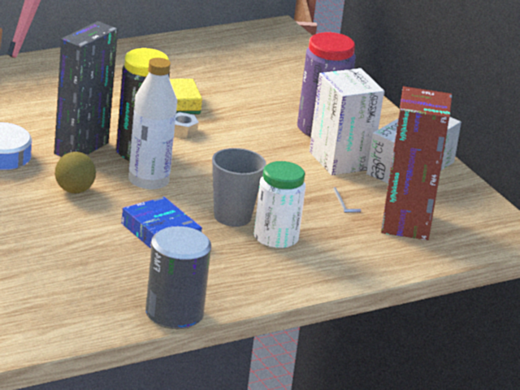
Measured from the camera, the ball @ (x=75, y=172) is 2.85m away.
From the jar @ (x=279, y=205) to the box @ (x=85, y=89) it is 0.34m.
Seen from the camera, the box @ (x=85, y=89) lies at a depth of 2.91m.
The jar @ (x=279, y=205) lies at roughly 2.77m from the camera.
